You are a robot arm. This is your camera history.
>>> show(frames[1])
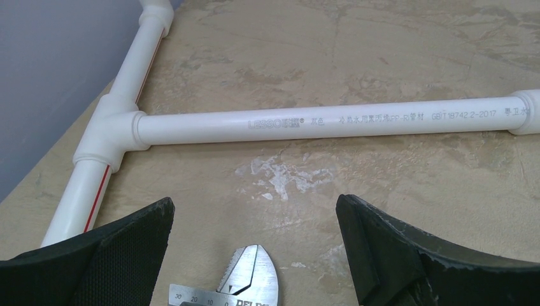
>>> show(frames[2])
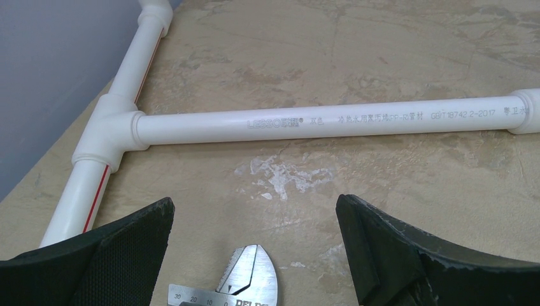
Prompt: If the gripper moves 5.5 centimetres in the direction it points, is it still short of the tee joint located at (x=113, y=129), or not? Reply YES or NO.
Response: YES

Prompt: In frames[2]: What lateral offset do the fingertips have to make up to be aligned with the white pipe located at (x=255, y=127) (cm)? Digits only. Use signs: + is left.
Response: +0.7

